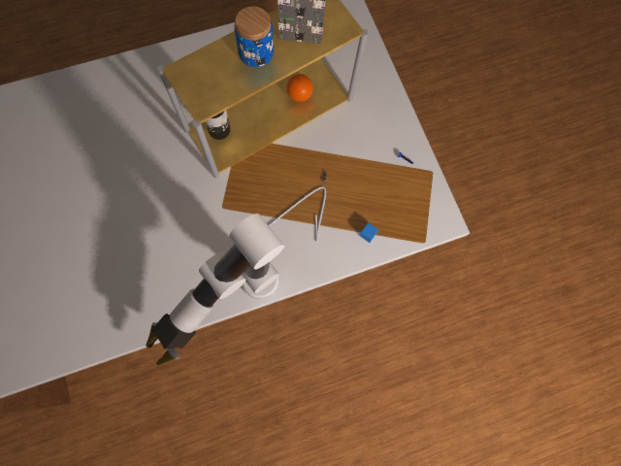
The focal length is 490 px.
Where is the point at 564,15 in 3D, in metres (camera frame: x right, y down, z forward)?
(1.220, -1.047, 2.353)

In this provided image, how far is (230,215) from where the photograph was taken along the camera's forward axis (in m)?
1.27

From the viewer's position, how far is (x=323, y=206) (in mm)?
1284

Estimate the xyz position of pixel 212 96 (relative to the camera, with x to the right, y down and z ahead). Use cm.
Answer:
(-20.8, -29.1, 104.4)

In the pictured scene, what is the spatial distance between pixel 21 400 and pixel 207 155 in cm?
98.9

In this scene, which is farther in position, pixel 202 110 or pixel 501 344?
pixel 501 344

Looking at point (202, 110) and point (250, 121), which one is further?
point (250, 121)

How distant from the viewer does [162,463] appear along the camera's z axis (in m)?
1.76

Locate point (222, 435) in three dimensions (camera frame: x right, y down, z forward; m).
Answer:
(-0.321, 0.740, 1.790)

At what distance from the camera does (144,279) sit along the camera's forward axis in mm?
1219

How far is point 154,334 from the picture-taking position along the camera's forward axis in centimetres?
108.7

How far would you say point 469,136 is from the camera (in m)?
2.16

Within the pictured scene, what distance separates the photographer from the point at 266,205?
1.28 meters

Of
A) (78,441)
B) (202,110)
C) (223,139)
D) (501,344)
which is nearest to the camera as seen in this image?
(202,110)

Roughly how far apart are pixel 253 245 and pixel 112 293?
0.54m

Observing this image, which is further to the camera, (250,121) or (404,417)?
(404,417)

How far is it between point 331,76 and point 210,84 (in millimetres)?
450

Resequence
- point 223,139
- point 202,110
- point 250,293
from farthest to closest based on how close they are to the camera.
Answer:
1. point 223,139
2. point 250,293
3. point 202,110

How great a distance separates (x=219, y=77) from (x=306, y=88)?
1.022 feet

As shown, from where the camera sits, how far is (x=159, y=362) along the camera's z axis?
107.3 cm

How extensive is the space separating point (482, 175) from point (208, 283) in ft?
4.90

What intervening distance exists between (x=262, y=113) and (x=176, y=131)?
0.786 feet

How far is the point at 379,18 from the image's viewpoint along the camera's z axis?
2.30 meters
